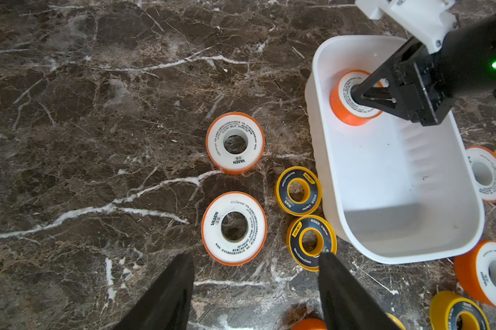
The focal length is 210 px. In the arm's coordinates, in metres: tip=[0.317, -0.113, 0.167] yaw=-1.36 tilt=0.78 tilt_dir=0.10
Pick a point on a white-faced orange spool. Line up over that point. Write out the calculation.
White-faced orange spool: pixel (234, 228)
Going straight down, the gripper lands at: (240, 235)
Error right in the picture: about -0.007 m
Error up in the picture: about 0.007 m
Picture right, in the arm's axes = (cos(yaw), sin(yaw)) = (cos(-1.36), sin(-1.36)) = (0.209, -0.978)
Picture up, in the arm's axes = (-sin(yaw), cos(yaw)) = (0.978, 0.209)
Move = error right * picture right + error up * picture up = -0.007 * (0.209, -0.978) + 0.007 * (0.978, 0.209) = (0.005, 0.008) m
Goal = tip + move = (0.317, -0.113) + (0.005, 0.008) = (0.322, -0.105) m
Length of the move = sqrt(0.005^2 + 0.008^2) = 0.009 m
Lined up already (within 0.02 m)? 0.009 < 0.02, so yes
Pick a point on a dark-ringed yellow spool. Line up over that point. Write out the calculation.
Dark-ringed yellow spool: pixel (311, 243)
Going straight down, the gripper lands at: (240, 235)
Error right in the picture: about 0.087 m
Error up in the picture: about -0.010 m
Picture right, in the arm's axes = (cos(yaw), sin(yaw)) = (cos(-1.36), sin(-1.36)) = (0.209, -0.978)
Picture up, in the arm's axes = (-sin(yaw), cos(yaw)) = (0.978, 0.209)
Move = error right * picture right + error up * picture up = 0.087 * (0.209, -0.978) + (-0.010) * (0.978, 0.209) = (0.008, -0.087) m
Goal = tip + move = (0.317, -0.113) + (0.008, -0.087) = (0.325, -0.200) m
Length of the move = sqrt(0.008^2 + (-0.087)^2) = 0.087 m
Lined up already (within 0.02 m)? 0.087 >= 0.02, so no
